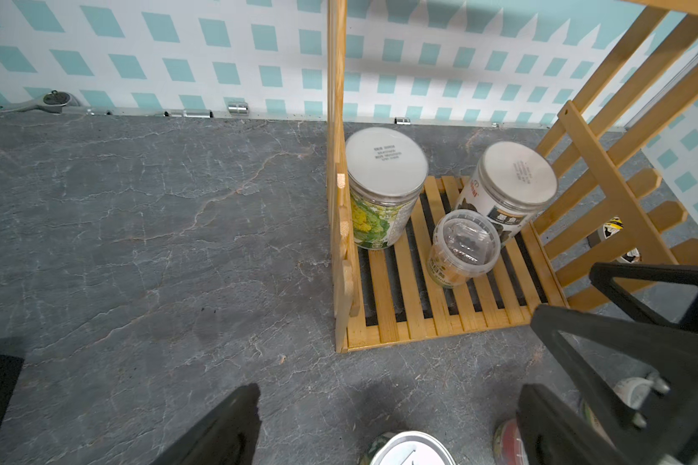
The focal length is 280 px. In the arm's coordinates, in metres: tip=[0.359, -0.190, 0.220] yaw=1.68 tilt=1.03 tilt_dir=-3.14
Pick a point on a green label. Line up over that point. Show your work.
Green label: at (377, 222)
Where the gripper would land: (347, 421)
Error right in the image ≈ 0.014 m
Error up in the image ≈ 0.160 m
Image right, in the arm's axes = (cos(yaw), sin(yaw)) = (cos(1.68), sin(1.68)) = (-0.109, 0.994)
Image up, in the arm's axes = (-sin(yaw), cos(yaw)) = (-0.994, -0.109)
Move = error right × image right + error up × image up = 0.014 × (-0.109, 0.994) + 0.160 × (-0.994, -0.109) = (-0.161, -0.004) m
Target = tip + move = (0.359, -0.190) + (-0.161, -0.004) = (0.198, -0.194) m
Length of the move = √((-0.161)² + (-0.004)²) = 0.161 m
Lined up before the move (within 0.02 m)? 0.161 ≥ 0.02, so no
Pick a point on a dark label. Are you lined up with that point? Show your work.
Dark label: at (507, 220)
Where the gripper would land: (347, 421)
Error right in the image ≈ 0.153 m
Error up in the image ≈ 0.172 m
Image right, in the arm's axes = (cos(yaw), sin(yaw)) = (cos(1.68), sin(1.68)) = (-0.109, 0.994)
Image up, in the arm's axes = (-sin(yaw), cos(yaw)) = (-0.994, -0.109)
Move = error right × image right + error up × image up = 0.153 × (-0.109, 0.994) + 0.172 × (-0.994, -0.109) = (-0.188, 0.133) m
Target = tip + move = (0.359, -0.190) + (-0.188, 0.133) = (0.171, -0.057) m
Length of the move = √((-0.188)² + 0.133²) = 0.230 m
Lined up (within 0.02 m)? 0.230 ≥ 0.02, so no
